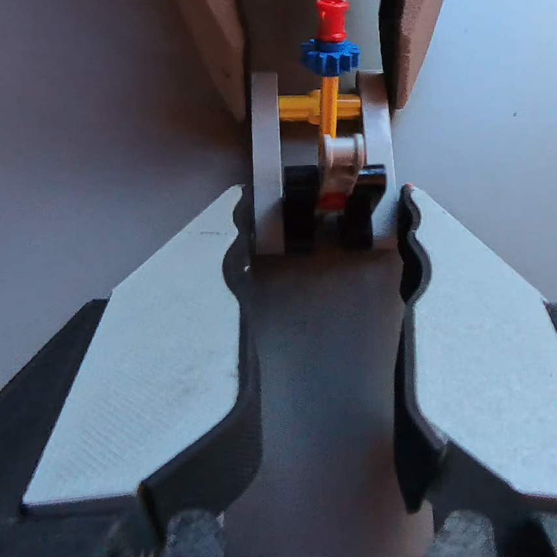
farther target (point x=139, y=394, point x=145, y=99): Point x=145, y=99
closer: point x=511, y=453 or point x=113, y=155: Point x=511, y=453
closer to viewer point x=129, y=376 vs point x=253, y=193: Point x=129, y=376
